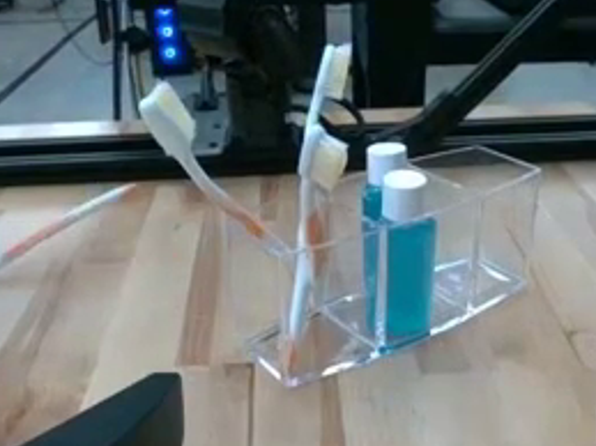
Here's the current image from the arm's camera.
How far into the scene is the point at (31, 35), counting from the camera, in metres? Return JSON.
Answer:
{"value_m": 4.936}
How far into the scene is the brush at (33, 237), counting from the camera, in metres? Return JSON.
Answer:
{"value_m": 0.535}
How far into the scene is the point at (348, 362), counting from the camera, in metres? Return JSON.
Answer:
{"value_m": 0.397}
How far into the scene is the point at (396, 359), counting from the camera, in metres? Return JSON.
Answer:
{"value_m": 0.398}
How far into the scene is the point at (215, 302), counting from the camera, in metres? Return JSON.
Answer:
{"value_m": 0.462}
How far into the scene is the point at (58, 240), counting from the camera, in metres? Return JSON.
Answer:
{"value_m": 0.550}
